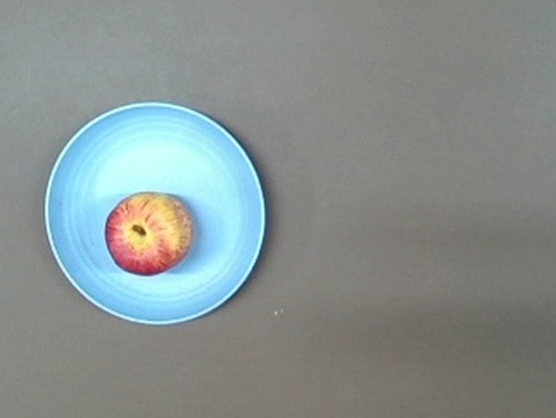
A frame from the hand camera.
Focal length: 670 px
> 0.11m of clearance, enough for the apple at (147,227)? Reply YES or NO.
YES
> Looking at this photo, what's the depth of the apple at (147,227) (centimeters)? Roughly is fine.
56cm
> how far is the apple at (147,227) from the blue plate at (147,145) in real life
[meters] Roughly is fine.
0.09m
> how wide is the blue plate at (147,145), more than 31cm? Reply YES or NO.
NO
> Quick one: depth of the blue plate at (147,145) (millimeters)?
608mm
